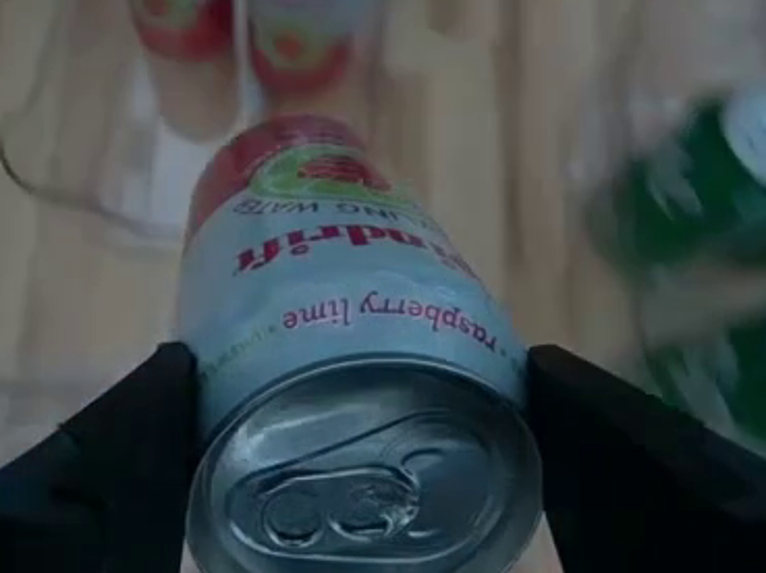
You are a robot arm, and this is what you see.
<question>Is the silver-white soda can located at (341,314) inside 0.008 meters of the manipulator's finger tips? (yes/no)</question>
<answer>No</answer>
